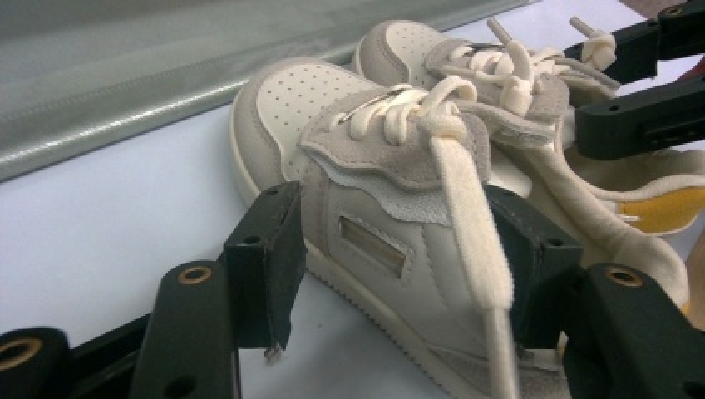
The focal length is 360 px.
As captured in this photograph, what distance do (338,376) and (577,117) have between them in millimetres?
121

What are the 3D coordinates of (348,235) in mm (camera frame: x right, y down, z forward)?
(-1, 11, 108)

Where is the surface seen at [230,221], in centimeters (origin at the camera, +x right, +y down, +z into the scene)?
(-4.8, 0.9, 14.2)

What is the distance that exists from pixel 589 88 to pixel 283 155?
0.118 m

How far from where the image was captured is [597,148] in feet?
0.413

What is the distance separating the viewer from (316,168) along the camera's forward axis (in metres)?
0.101

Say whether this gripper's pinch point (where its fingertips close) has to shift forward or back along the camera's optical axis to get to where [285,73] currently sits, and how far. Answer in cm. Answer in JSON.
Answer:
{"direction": "forward", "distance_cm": 2.4}

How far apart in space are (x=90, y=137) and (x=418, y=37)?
15.0 centimetres

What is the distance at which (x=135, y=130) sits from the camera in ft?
0.499

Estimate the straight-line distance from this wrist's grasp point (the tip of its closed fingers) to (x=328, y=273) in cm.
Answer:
2.7

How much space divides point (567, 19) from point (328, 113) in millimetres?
308

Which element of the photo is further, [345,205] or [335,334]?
[335,334]

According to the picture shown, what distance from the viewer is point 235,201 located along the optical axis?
0.148 m

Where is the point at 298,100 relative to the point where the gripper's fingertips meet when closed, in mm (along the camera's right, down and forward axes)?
(-29, -43, 15)

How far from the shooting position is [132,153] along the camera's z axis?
149 mm

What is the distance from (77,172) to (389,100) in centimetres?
12.5

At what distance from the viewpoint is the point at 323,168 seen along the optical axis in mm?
100

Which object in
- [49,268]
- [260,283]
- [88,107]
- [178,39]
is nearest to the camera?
[260,283]

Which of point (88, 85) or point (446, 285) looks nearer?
point (446, 285)

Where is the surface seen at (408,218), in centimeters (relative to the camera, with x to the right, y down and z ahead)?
(1.3, 0.4, 8.7)

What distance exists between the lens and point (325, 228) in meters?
0.113

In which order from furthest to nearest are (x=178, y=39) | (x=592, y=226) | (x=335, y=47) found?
(x=335, y=47) > (x=178, y=39) > (x=592, y=226)

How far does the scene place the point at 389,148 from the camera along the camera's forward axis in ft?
0.292

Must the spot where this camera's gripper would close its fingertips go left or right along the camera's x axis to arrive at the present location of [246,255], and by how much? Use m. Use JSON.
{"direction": "left", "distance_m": 0.029}

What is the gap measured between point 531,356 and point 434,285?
0.025 meters

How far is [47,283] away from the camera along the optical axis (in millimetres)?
117

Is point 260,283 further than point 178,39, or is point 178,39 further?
point 178,39
